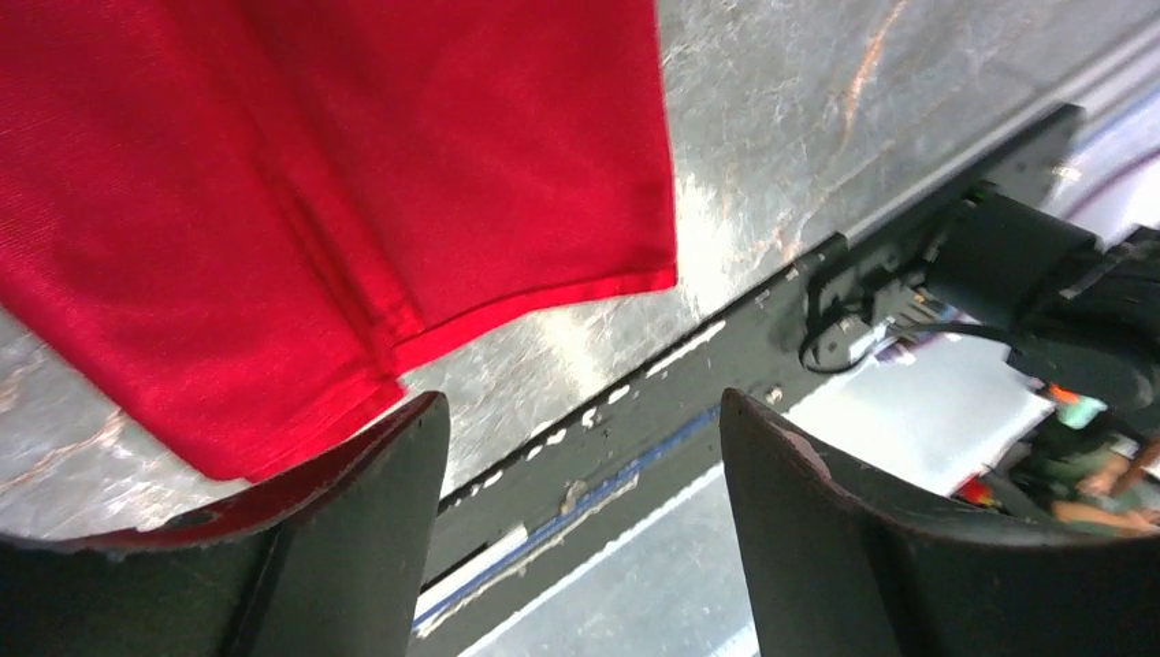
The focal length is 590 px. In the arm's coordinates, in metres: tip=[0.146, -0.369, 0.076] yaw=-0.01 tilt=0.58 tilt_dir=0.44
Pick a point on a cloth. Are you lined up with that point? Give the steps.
Cloth: at (320, 181)
Where the gripper would land: (483, 287)
Offset right in the picture ≈ -0.039 m
Offset up in the picture ≈ 0.045 m
Picture right, in the arm's axes = (cos(yaw), sin(yaw)) = (cos(-0.01), sin(-0.01)) = (1.000, -0.010)
Picture up, in the arm's axes = (-sin(yaw), cos(yaw)) = (0.010, 1.000)
Move = offset right * picture right + offset up * picture up = -0.039 * (1.000, -0.010) + 0.045 * (0.010, 1.000) = (-0.039, 0.045) m
New position = tip + move = (0.146, -0.369) + (-0.039, 0.045) = (0.107, -0.324) m
Length of the move = sqrt((-0.039)^2 + 0.045^2) = 0.060 m
Lined up (within 0.02 m)? 0.060 >= 0.02, so no
